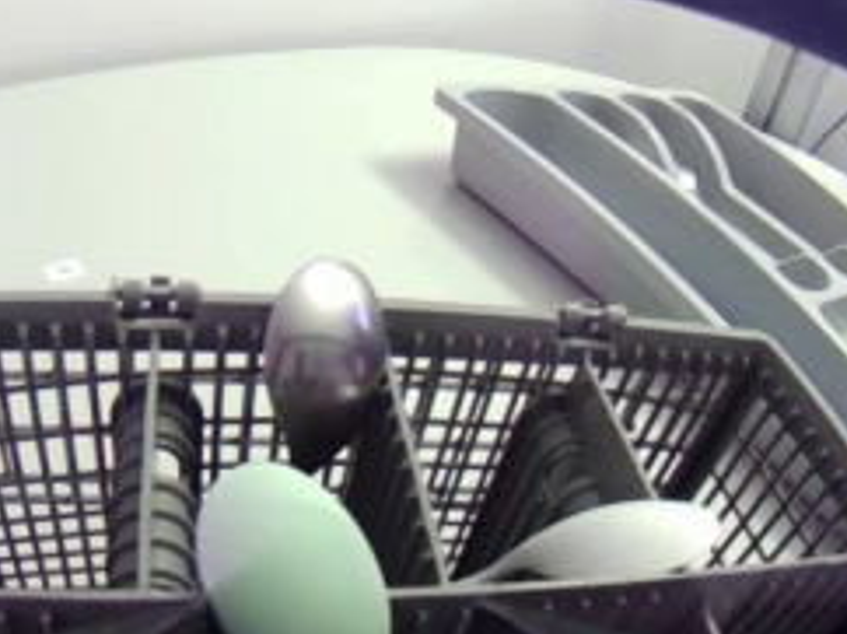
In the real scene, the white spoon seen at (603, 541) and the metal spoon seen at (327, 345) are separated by 0.07 m, point to point.
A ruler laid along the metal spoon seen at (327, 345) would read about 0.04 m.
